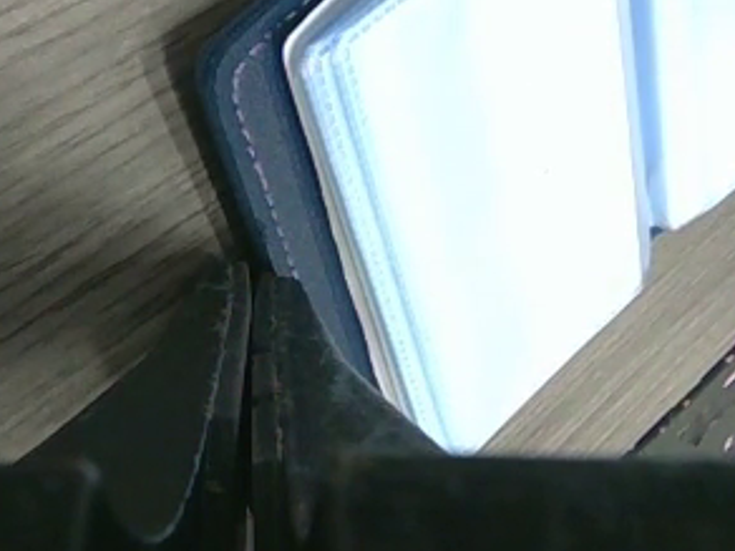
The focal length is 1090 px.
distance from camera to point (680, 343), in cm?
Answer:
About 27.6 cm.
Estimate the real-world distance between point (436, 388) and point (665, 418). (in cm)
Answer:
About 13.1 cm.
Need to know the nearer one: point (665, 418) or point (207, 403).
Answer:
Point (207, 403).
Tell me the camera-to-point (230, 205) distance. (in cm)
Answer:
About 14.5 cm.
